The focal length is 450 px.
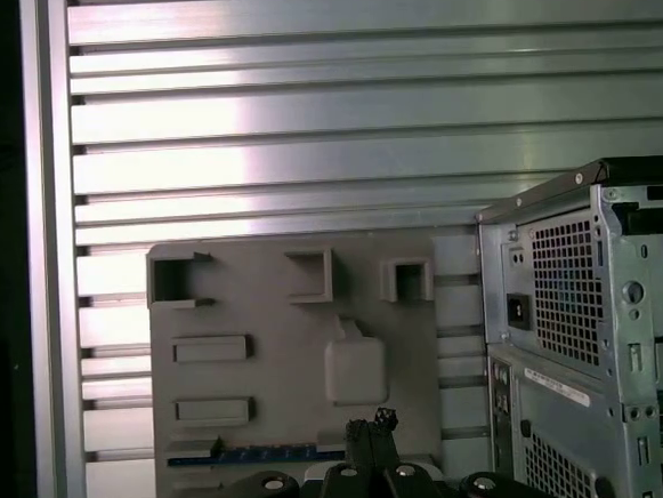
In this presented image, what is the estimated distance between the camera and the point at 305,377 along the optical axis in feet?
1.115

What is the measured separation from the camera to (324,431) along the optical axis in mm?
337

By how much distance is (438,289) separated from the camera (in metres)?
0.352

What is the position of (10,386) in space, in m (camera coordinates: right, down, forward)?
(-0.795, 0.341, 1.115)

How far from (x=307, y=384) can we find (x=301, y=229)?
0.119 metres

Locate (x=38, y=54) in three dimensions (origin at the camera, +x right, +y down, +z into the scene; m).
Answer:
(-0.232, -0.154, 0.363)

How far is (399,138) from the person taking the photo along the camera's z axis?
358 mm

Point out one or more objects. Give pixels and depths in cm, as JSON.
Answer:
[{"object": "open computer case", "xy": [569, 327], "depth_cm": 24.7}, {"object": "grey holder block", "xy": [296, 327], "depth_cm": 34.2}]

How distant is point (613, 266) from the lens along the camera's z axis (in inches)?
7.16

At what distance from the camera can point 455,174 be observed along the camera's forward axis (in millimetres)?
356

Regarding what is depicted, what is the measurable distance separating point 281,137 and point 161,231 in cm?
11.9

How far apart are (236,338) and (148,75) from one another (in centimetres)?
21.8

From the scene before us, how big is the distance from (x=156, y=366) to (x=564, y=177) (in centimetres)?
30.1

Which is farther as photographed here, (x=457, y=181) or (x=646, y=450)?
(x=457, y=181)

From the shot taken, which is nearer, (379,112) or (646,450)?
(646,450)

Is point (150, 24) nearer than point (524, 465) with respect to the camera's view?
No

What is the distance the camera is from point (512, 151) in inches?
14.05

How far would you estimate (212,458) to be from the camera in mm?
317
